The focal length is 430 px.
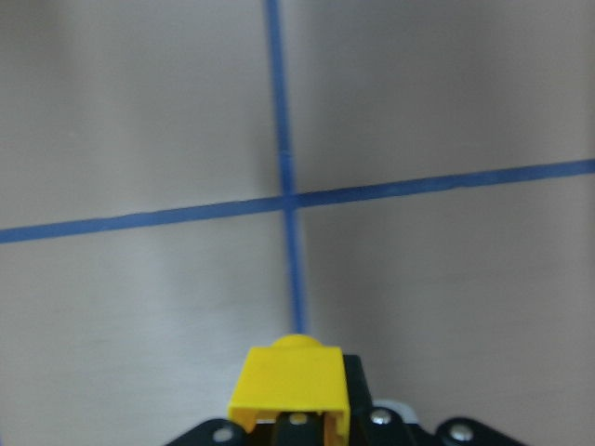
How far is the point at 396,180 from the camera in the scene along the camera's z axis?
30.2 cm

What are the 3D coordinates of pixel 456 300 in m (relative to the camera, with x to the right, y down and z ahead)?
(0.114, 0.056, 0.316)

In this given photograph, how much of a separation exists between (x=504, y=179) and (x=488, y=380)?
0.15 meters

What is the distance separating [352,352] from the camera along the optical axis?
320 millimetres

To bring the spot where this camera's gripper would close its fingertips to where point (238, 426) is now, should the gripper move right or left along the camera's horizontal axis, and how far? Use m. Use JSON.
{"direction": "left", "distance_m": 0.028}

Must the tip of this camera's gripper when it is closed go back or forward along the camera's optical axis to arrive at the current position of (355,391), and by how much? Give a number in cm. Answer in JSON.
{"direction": "back", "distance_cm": 3.0}

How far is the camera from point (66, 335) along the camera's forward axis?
12.35 inches

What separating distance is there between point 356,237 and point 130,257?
0.16m

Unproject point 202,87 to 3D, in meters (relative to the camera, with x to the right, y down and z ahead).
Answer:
(-0.066, -0.092, 0.291)

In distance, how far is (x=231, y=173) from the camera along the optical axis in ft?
0.98

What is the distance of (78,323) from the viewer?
0.31 meters

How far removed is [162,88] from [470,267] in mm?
250

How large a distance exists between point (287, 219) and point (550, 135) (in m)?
0.19

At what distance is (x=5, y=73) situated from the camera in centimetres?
28.7

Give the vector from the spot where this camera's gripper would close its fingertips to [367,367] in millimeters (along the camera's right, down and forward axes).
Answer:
(38, 49, 162)

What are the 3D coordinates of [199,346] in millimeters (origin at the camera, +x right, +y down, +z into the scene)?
(-73, 89, 315)

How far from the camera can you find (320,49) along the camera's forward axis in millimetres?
289

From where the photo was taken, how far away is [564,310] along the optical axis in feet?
1.05

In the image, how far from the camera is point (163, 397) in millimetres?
321

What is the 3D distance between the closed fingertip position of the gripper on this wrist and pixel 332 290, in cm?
15.4

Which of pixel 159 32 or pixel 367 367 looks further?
pixel 367 367

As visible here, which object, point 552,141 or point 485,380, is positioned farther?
point 485,380

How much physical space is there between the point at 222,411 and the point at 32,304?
0.16 m

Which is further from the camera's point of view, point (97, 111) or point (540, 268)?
point (540, 268)
